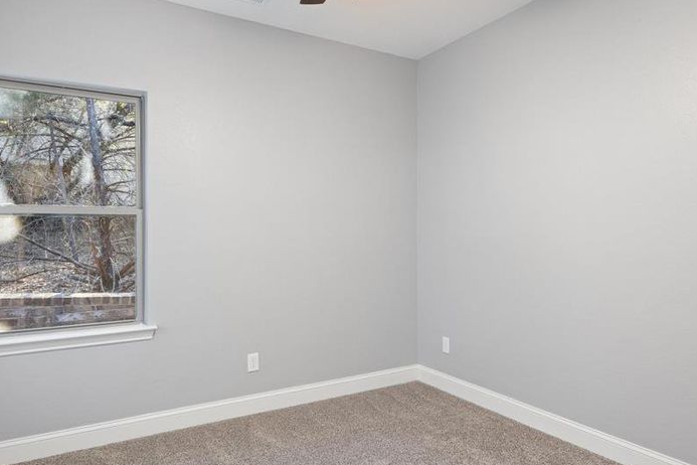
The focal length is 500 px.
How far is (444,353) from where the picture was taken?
3.80m

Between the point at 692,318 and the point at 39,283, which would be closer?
the point at 692,318

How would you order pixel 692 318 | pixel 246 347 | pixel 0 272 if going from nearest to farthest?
pixel 692 318
pixel 0 272
pixel 246 347

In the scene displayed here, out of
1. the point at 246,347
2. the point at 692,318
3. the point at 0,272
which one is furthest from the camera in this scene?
the point at 246,347

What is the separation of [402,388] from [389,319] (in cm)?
53

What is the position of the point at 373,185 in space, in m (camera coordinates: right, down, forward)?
(0.20, -0.36, 3.87)

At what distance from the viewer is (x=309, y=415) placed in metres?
3.34

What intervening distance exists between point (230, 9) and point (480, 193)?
202 centimetres

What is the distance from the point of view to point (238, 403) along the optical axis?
132 inches

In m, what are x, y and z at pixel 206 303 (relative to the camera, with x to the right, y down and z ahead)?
(-0.90, 0.45, 3.26)

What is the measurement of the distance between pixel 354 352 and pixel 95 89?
244 centimetres

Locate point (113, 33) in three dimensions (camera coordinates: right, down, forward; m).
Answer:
(-1.35, -1.14, 2.99)

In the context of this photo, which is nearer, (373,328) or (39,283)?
(39,283)

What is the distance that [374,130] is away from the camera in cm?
387

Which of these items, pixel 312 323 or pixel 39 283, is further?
pixel 312 323

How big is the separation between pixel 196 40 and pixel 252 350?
203 centimetres

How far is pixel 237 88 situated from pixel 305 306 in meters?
1.56

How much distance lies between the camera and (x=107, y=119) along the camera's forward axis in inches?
122

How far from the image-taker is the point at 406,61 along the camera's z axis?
13.2ft

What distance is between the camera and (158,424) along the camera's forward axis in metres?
3.11

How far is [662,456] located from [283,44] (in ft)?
10.9

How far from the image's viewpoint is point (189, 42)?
3.19 metres

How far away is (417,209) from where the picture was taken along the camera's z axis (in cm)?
407
